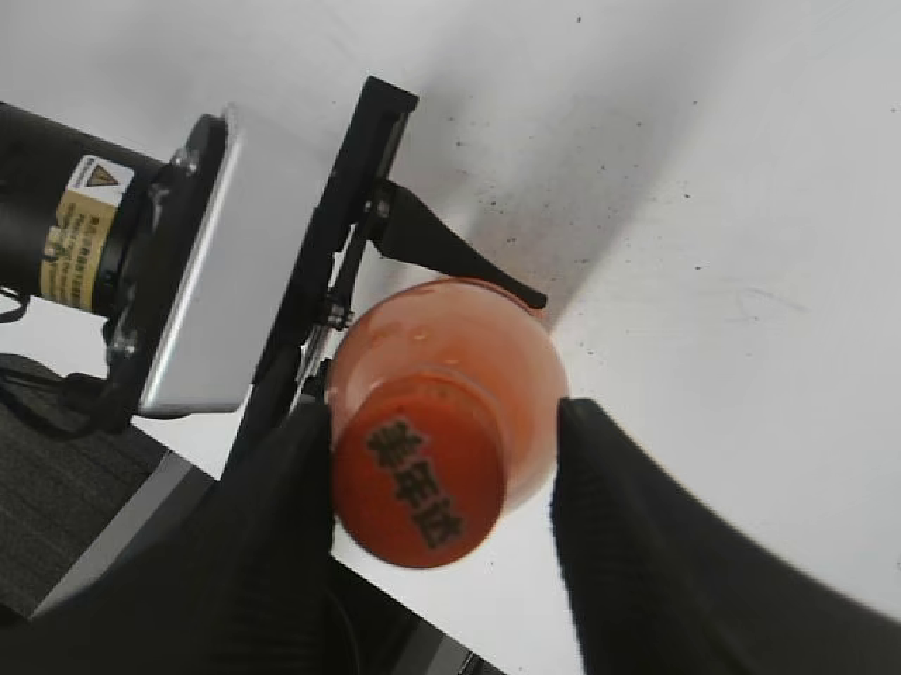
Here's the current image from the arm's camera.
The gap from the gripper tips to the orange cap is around 17mm.
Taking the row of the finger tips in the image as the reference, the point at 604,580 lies below it.
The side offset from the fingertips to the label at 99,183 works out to 100mm to the left.
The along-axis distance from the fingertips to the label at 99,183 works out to 104mm.
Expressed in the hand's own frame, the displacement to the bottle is 0mm to the left, 17mm up and 6mm back.
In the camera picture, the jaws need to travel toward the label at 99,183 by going up.
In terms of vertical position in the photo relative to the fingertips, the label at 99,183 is further up.
